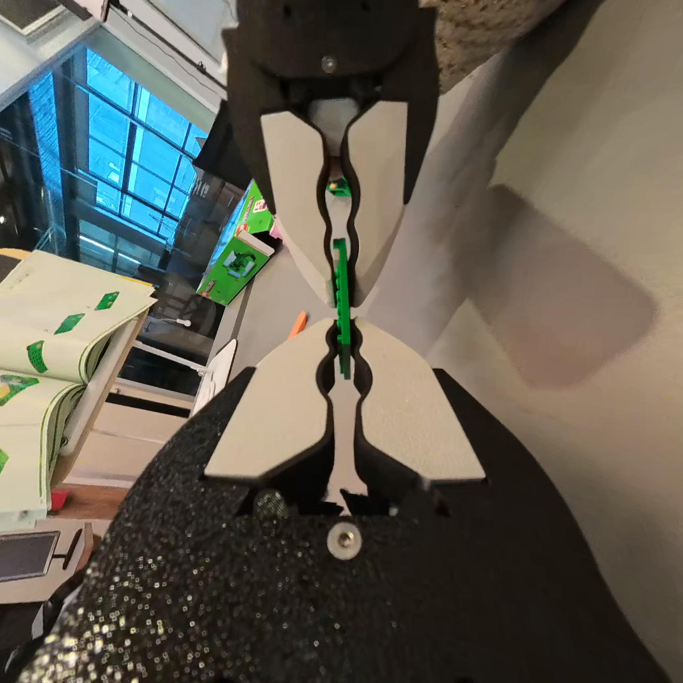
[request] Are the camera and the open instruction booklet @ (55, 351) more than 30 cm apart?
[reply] yep
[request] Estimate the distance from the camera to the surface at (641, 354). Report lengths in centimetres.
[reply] 9.7 cm
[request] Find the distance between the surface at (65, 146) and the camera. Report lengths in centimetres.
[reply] 372.2 cm
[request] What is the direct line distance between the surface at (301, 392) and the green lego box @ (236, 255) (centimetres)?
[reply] 53.8 cm
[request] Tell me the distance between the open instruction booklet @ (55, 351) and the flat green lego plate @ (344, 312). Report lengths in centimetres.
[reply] 46.4 cm
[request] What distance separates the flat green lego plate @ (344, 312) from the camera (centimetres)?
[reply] 12.1 cm
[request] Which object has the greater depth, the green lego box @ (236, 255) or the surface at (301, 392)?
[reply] the green lego box @ (236, 255)
